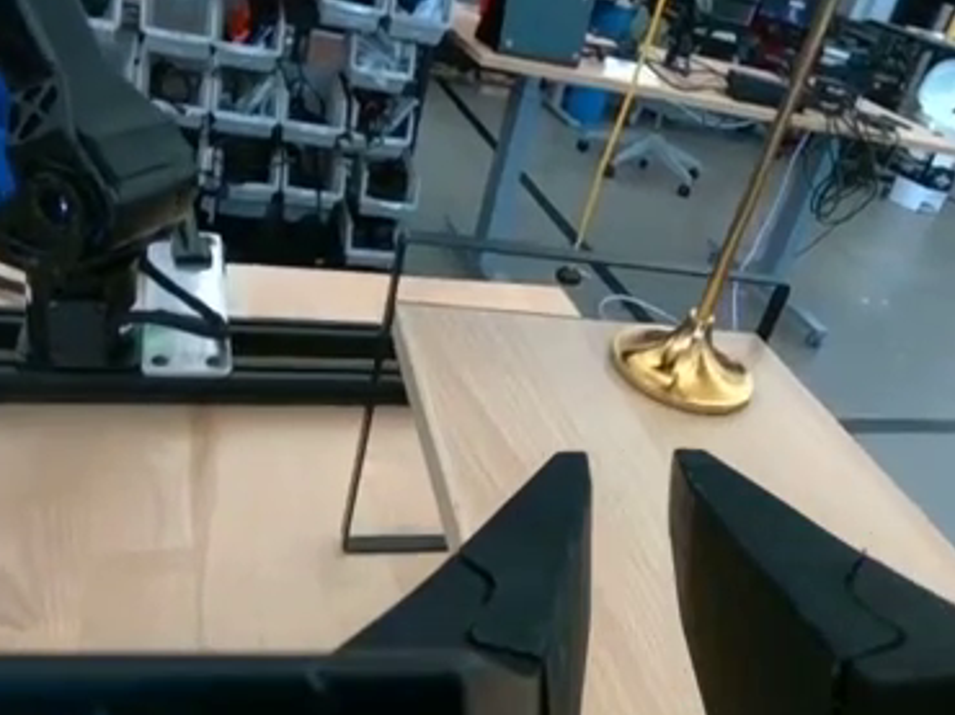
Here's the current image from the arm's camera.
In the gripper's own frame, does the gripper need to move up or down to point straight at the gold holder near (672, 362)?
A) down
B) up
A
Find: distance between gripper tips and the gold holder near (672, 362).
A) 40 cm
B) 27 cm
B
